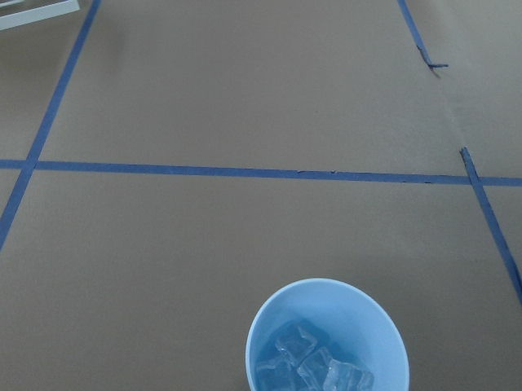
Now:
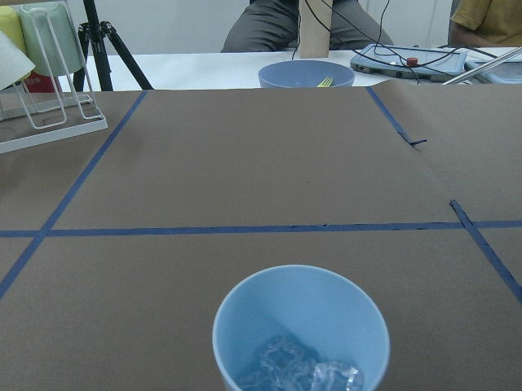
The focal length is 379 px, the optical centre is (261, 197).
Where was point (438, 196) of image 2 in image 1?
[450, 142]
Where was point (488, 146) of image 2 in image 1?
[509, 76]
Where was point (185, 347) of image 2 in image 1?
[199, 310]
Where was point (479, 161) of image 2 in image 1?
[498, 97]
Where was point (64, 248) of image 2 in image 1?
[58, 187]
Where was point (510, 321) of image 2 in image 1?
[497, 292]
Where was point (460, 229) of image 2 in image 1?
[466, 185]
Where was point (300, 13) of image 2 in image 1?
out of view
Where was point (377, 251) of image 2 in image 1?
[384, 208]
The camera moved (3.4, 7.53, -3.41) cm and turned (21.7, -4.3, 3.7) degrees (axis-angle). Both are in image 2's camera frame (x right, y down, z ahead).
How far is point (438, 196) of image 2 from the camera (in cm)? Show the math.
Match in image 1: (450, 142)
Lens distortion: small
Without the rotation = (450, 142) rotated by (-21.7, 4.3, -3.7) degrees = (490, 274)
Disparity in y = 274 - 196 = 78 px
Pixels from centre = 274 - 197 = 77 px
Depth = (focal length · move down - pixels from centre · move ahead) / disparity = (379 · 7.53 - 77 · (-3.41)) / 78 = (2853.87 - (-262.57)) / 78 = 3116.44 / 78 = 40.0 cm
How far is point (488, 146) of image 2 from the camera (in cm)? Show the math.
Match in image 1: (509, 76)
Lens distortion: small
Without the rotation = (509, 76) rotated by (-21.7, 4.3, -3.7) degrees = (533, 205)
Disparity in y = 205 - 146 = 59 px
Pixels from centre = 205 - 197 = 8 px
Depth = (focal length · move down - pixels from centre · move ahead) / disparity = (379 · 7.53 - 8 · (-3.41)) / 59 = (2853.87 - (-27.28)) / 59 = 2881.15 / 59 = 48.8 cm
